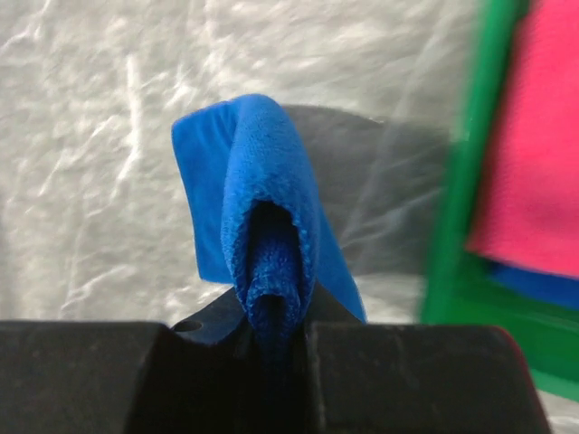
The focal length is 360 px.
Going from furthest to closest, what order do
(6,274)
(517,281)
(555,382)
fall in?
(6,274)
(517,281)
(555,382)

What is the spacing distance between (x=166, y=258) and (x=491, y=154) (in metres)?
0.311

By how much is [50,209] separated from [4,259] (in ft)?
0.487

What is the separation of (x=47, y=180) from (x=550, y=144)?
50.1cm

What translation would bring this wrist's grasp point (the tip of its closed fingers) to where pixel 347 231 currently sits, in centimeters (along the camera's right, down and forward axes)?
(4.6, -0.6, 13.6)

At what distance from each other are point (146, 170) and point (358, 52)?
0.235 metres

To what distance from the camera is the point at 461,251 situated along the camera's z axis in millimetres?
231

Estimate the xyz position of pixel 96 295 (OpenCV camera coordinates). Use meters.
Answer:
(-0.246, 0.098, 0.433)

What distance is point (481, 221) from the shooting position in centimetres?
20.4

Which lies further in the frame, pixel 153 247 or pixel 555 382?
pixel 153 247

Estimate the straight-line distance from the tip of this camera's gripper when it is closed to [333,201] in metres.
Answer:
0.144

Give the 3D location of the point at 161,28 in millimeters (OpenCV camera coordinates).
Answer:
(-123, -170, 320)

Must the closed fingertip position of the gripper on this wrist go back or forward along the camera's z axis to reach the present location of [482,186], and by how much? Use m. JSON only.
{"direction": "forward", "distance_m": 0.053}

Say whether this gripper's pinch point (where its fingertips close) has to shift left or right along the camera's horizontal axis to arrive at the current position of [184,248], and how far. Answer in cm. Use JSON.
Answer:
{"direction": "left", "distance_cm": 10.9}

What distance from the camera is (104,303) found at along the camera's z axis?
0.429 meters

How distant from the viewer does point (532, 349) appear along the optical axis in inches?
8.52

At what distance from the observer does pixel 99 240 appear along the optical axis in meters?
0.411

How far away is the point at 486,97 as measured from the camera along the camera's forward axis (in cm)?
18.1

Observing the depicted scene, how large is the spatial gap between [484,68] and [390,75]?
3.27 inches

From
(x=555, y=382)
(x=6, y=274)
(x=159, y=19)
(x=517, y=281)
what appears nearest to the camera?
(x=555, y=382)

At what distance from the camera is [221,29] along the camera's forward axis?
297 mm

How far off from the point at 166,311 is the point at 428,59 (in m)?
0.346

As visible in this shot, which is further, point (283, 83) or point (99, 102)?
point (99, 102)

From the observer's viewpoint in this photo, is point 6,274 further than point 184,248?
Yes

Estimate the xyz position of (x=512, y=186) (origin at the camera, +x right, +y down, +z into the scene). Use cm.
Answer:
(11.8, -1.6, 19.2)

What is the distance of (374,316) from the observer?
0.290 meters

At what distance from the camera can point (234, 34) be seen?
0.293m
